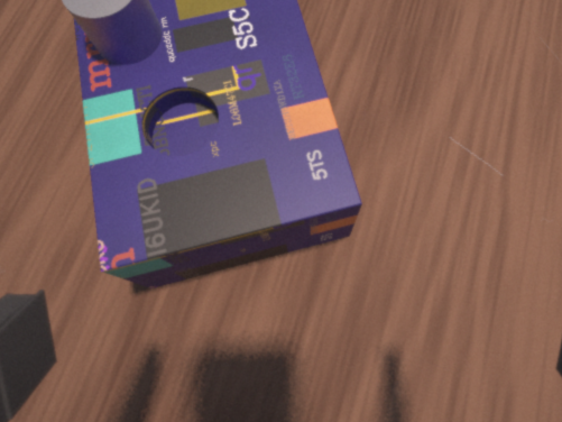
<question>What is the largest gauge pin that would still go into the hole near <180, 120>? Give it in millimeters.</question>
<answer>35</answer>
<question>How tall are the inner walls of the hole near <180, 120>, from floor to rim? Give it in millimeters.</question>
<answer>16</answer>
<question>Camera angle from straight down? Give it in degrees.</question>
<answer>16</answer>
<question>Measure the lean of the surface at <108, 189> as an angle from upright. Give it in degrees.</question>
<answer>90</answer>
